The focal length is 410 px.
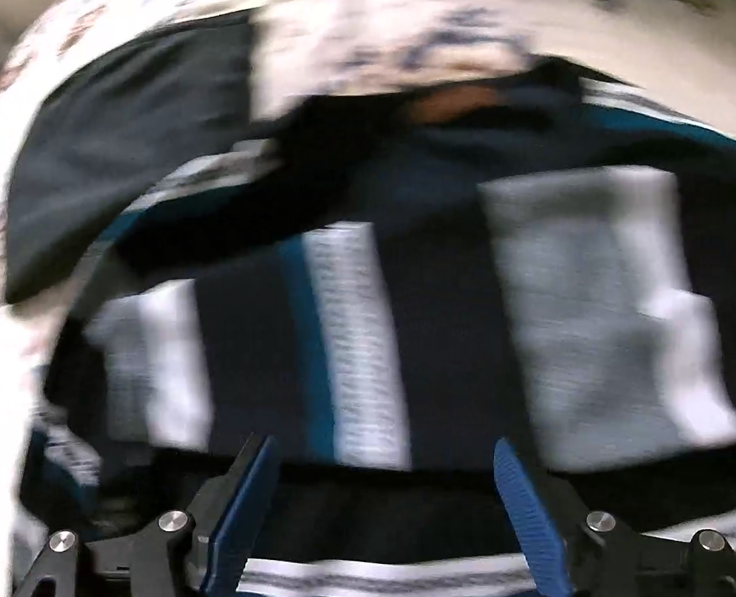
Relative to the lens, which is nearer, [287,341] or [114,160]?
[287,341]

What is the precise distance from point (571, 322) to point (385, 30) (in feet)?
0.922

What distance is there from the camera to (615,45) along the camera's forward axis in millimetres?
239

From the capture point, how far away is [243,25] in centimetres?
32.5

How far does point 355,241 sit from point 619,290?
143mm

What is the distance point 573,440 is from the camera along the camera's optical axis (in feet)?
0.558

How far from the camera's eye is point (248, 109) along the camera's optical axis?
11.69 inches

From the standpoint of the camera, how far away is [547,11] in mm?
259

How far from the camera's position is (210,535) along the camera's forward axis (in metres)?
0.065

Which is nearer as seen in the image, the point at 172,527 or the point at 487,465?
the point at 172,527

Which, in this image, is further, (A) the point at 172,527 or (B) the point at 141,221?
(B) the point at 141,221

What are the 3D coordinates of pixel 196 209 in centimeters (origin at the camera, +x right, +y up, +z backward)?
(-11.3, 6.0, -24.6)

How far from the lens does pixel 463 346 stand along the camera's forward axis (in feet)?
0.635

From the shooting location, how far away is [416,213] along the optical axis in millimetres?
215

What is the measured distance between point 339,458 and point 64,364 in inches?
8.98

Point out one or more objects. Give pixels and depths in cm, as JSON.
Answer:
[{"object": "striped sweater", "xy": [388, 335], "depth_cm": 20.1}, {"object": "black garment", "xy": [123, 124], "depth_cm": 31.2}, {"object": "floral blanket", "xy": [375, 38], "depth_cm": 29.5}]

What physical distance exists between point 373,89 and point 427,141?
0.083 m

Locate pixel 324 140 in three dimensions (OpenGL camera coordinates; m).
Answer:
(-0.028, 0.101, -0.245)
